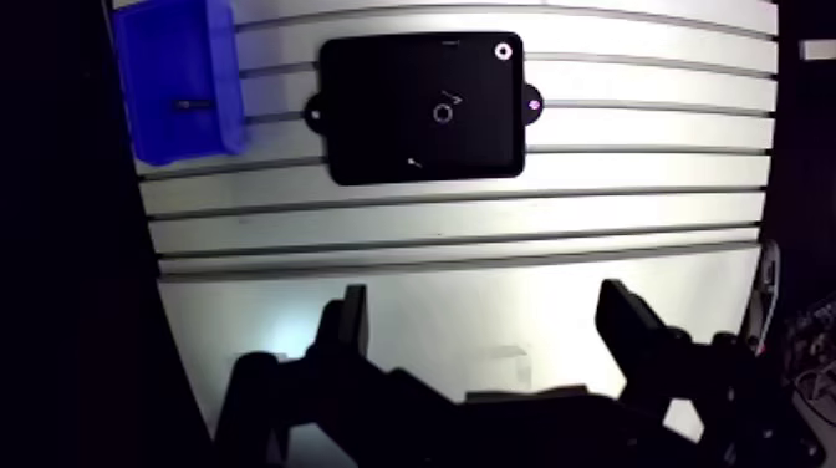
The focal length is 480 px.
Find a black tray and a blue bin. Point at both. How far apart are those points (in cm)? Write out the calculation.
Black tray: at (372, 123), depth: about 47.3 cm
Blue bin: at (162, 51), depth: about 44.1 cm
Offset in the image plane: about 24.4 cm
Depth offset = 47.3 - 44.1 = 3.2 cm
Total distance = sqrt(offset in the image plane^2 + depth offset^2) = sqrt(24.4^2 + 3.2^2) = 24.6 cm
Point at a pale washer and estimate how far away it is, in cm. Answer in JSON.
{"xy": [503, 51], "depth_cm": 44.6}
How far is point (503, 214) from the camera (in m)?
0.516
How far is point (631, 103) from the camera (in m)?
0.470
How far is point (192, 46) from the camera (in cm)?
44.3
